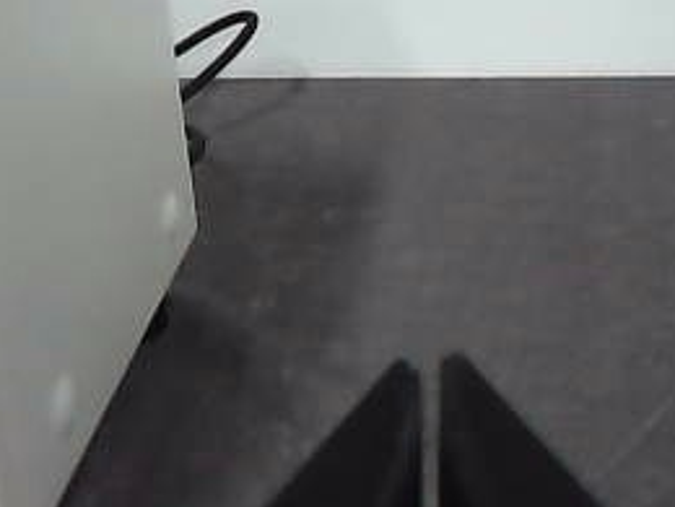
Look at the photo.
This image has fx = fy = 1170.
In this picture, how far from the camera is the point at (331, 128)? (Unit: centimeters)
~67 centimeters

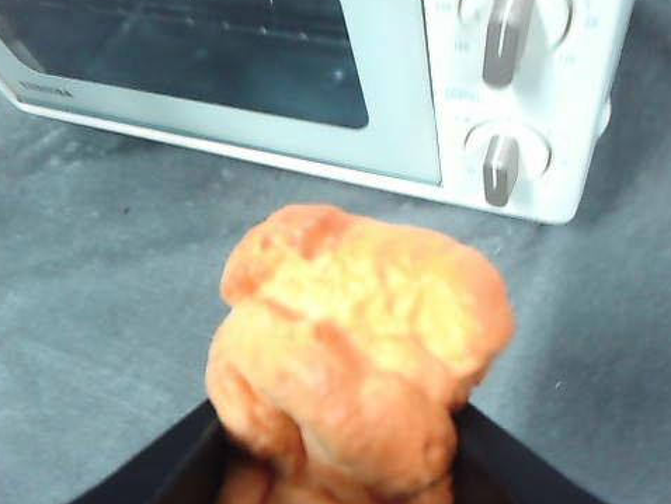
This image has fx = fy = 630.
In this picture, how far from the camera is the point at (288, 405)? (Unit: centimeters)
~10 centimeters

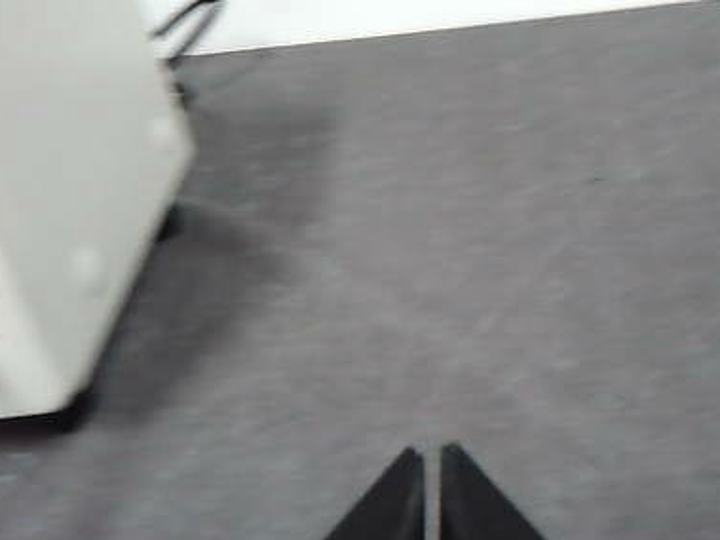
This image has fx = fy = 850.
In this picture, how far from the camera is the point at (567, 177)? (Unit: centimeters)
~44 centimeters

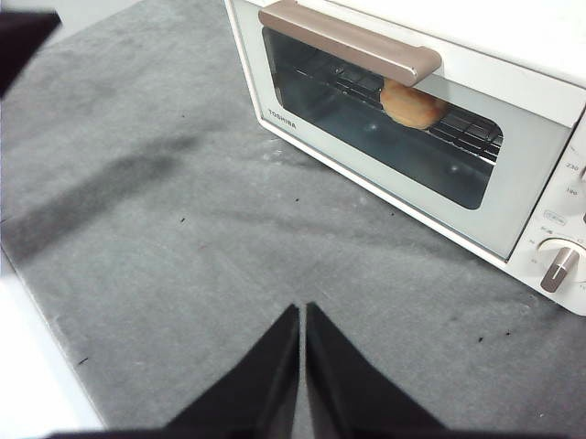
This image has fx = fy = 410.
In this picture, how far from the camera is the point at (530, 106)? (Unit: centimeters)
~22 centimeters

